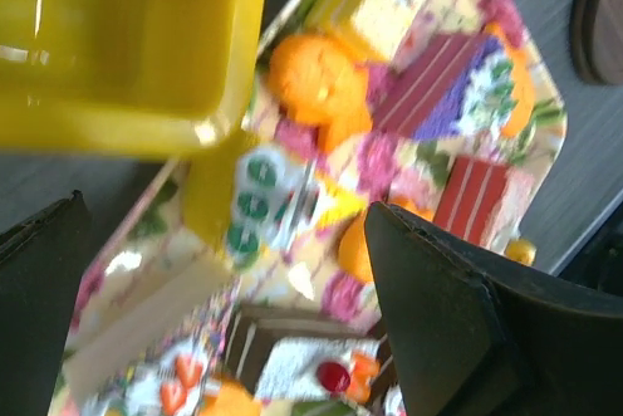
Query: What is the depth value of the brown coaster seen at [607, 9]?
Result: roughly 314 millimetres
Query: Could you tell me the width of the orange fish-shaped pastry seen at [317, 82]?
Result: roughly 35 millimetres
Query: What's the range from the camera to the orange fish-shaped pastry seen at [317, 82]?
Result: roughly 199 millimetres
